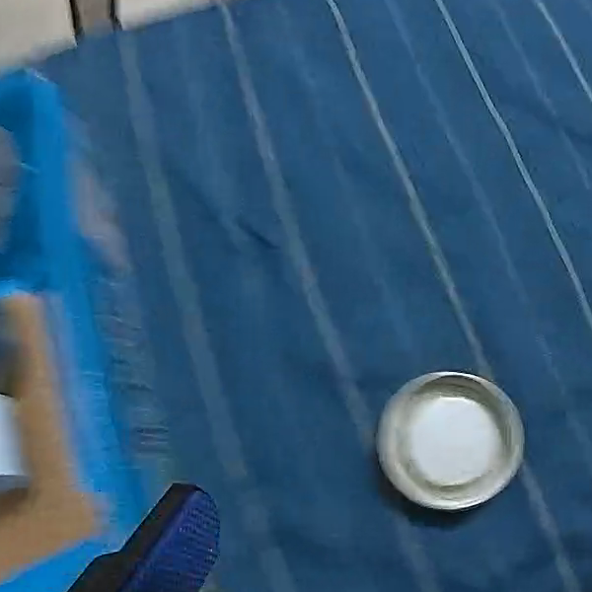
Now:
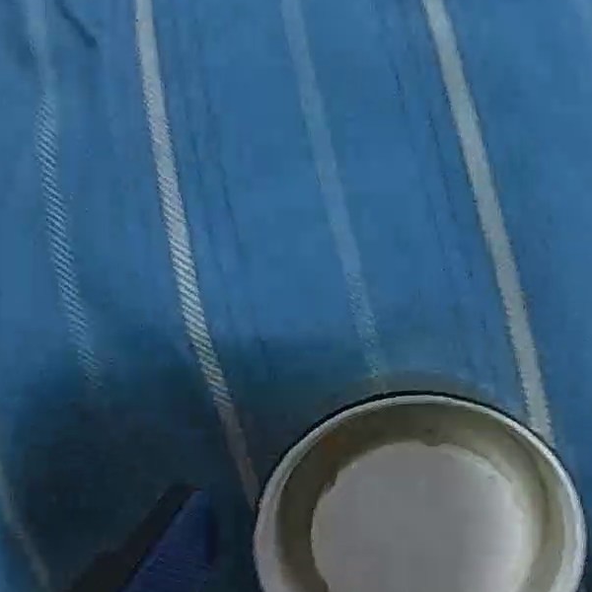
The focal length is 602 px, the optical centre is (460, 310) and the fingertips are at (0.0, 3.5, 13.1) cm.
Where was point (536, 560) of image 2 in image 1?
[501, 447]
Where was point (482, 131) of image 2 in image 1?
[452, 277]
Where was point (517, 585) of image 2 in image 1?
[494, 458]
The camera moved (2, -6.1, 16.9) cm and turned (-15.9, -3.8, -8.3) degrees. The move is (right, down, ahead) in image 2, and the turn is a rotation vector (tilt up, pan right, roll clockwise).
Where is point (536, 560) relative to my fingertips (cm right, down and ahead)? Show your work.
In image 1: (501, 447)
Lens distortion: large, but it has little effect on this depth
Corrected for the turn = (501, 447) rotated by (15.9, 3.8, 8.3) degrees = (532, 286)
Shift in y = 286 − 560 = -274 px
Pixels from centre = 286 − 310 = -24 px
Depth = (focal length × move down − pixels from centre × move ahead) ÷ shift = (602 × (-6.1) − (-24) × 16.9) ÷ (-274) = (-3672.2 − (-405.6)) ÷ (-274) = -3266.6 ÷ (-274) = 11.9 cm
Right of the camera ≈ 1.6 cm
Down from the camera ≈ 5.3 cm
From the fingertips = (right, down, depth) − fingertips = (1.6, 5.3, 11.9) − (0.0, 3.5, 13.1) = (1.6, 1.8, -1.2) cm
Between the fingers? maybe
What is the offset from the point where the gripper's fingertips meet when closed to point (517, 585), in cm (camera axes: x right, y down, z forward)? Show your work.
In image 1: (494, 458)
Lens distortion: large, but it has little effect on this depth
Corrected for the turn = (494, 458) rotated by (15.9, 3.8, 8.3) degrees = (523, 295)
Shift in y = 295 − 585 = -290 px
Pixels from centre = 295 − 310 = -15 px
Depth = (focal length × move down − pixels from centre × move ahead) ÷ shift = (602 × (-6.1) − (-15) × 16.9) ÷ (-290) = (-3672.2 − (-253.5)) ÷ (-290) = -3418.7 ÷ (-290) = 11.8 cm
Right of the camera ≈ 1.2 cm
Down from the camera ≈ 5.8 cm
From the fingertips = (right, down, depth) − fingertips = (1.2, 5.8, 11.8) − (0.0, 3.5, 13.1) = (1.2, 2.3, -1.3) cm
Between the fingers? no
